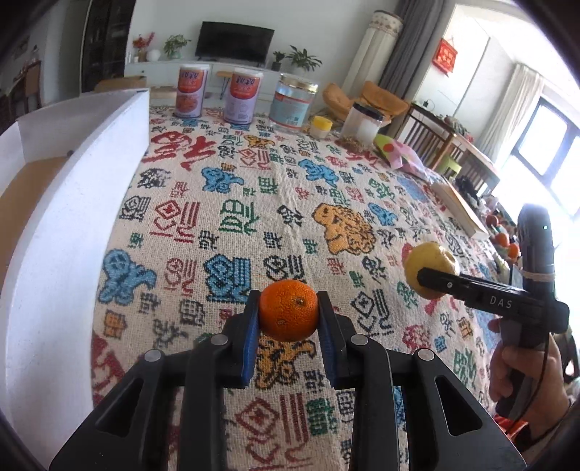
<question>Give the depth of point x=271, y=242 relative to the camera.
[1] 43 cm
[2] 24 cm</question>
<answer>2</answer>
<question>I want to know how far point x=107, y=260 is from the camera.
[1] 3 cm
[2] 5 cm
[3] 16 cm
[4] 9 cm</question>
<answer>3</answer>
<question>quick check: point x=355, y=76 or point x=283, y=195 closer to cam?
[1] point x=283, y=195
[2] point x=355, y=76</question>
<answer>1</answer>
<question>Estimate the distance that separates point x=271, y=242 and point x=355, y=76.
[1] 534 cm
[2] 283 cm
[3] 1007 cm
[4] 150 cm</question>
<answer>2</answer>
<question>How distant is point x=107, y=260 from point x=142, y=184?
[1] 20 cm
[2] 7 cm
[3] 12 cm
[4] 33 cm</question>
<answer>3</answer>
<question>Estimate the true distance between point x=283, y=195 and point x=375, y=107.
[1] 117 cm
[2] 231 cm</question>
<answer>2</answer>
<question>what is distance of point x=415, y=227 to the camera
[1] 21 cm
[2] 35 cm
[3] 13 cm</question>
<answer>2</answer>
